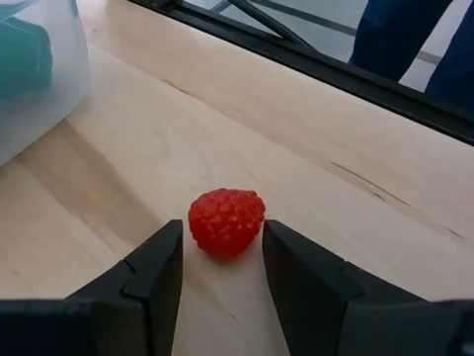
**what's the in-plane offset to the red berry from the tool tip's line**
Left by 0.2cm; up by 0.7cm

